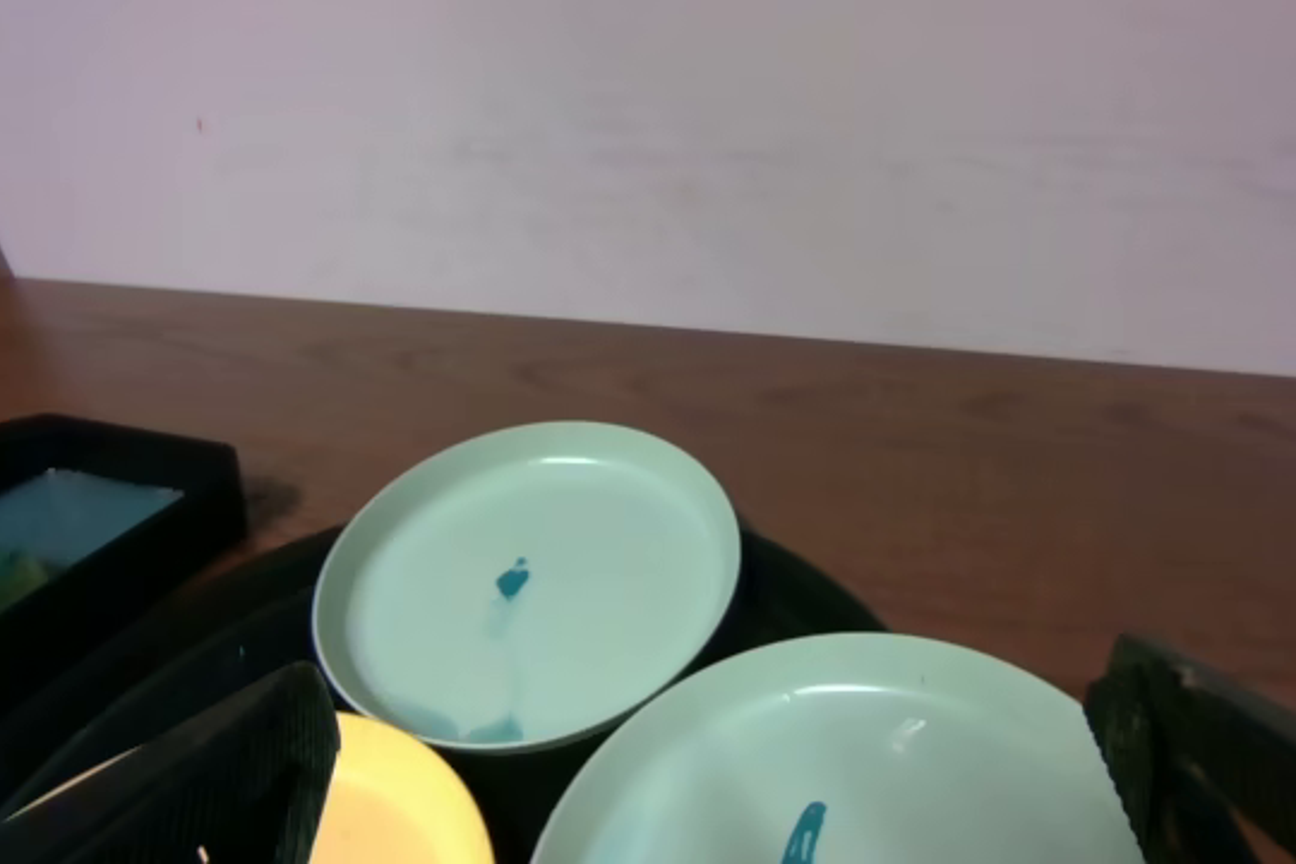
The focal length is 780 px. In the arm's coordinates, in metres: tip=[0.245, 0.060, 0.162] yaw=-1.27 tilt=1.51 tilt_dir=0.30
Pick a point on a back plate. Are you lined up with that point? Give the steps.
Back plate: at (529, 584)
Spot straight below the gripper: below the image
Gap right in the image ~ -0.083 m
Gap up in the image ~ 0.212 m
Image right, in the arm's axes = (cos(yaw), sin(yaw)) = (cos(-1.27), sin(-1.27)) = (0.296, -0.955)
Image up, in the arm's axes = (-sin(yaw), cos(yaw)) = (0.955, 0.296)
Move = gap right * image right + gap up * image up = -0.083 * (0.296, -0.955) + 0.212 * (0.955, 0.296) = (0.178, 0.142) m
New position = tip + move = (0.245, 0.060) + (0.178, 0.142) = (0.423, 0.202) m
Distance to move = sqrt(0.178**2 + 0.142**2) = 0.228 m
Lined up (within 0.02 m)? 0.228 >= 0.02, so no
